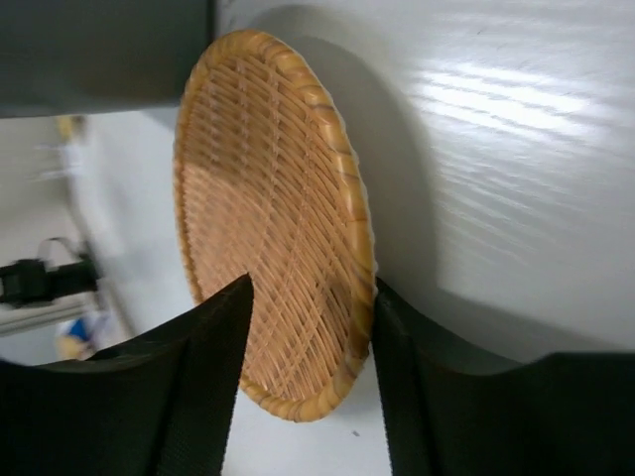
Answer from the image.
How far back from the lens is the surface at (590, 306) (metres)? Answer: 0.089 m.
How far back from the lens is the surface at (516, 438) (metres)? Answer: 0.041 m.
How far back from the lens is the surface at (562, 221) (metres)? Answer: 0.091 m.
How far back from the lens is the surface at (333, 59) (metres)? Answer: 0.141 m.
How far back from the lens is the surface at (82, 202) (metres)? Answer: 0.785 m.
How far back from the lens is the surface at (534, 64) (metres)? Answer: 0.090 m.
Give the depth of the surface at (89, 194) relative to the camera. Answer in metres. Answer: 0.689 m, roughly.
